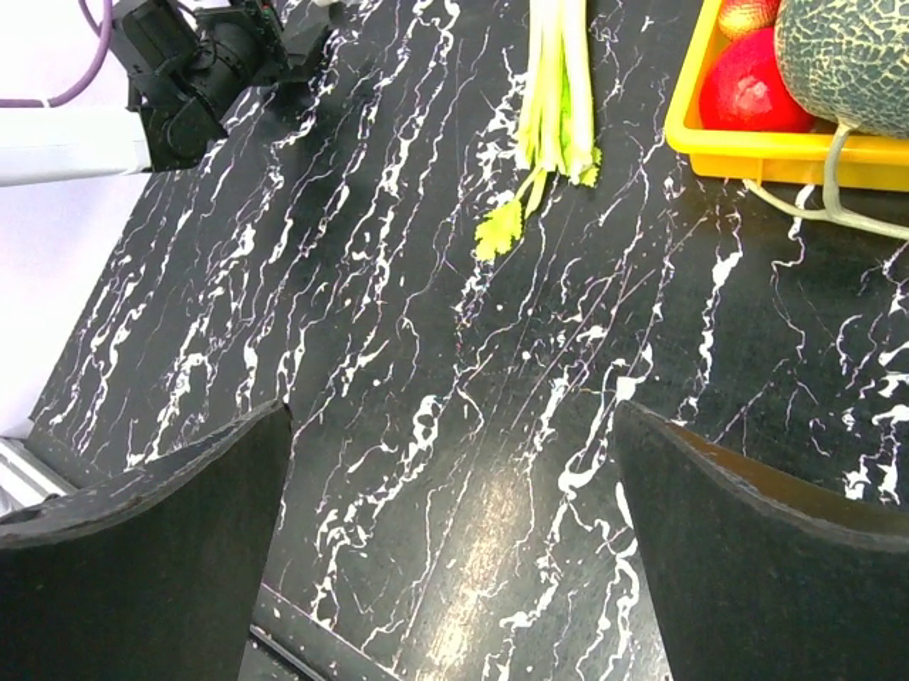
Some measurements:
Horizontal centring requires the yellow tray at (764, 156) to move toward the left.
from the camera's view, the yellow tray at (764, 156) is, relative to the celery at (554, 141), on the right.
